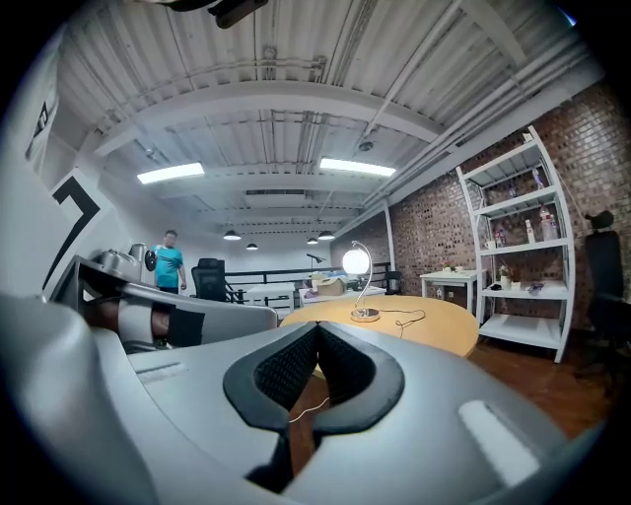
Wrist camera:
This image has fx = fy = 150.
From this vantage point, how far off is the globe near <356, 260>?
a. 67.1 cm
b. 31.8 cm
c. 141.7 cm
a
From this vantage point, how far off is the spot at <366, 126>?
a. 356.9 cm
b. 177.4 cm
b
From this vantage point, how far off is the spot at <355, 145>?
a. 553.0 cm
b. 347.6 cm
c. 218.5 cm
c
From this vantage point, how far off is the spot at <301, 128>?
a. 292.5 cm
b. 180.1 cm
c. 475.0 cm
b
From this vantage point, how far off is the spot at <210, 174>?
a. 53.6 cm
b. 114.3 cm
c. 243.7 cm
c
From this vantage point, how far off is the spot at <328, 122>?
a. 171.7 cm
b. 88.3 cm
a
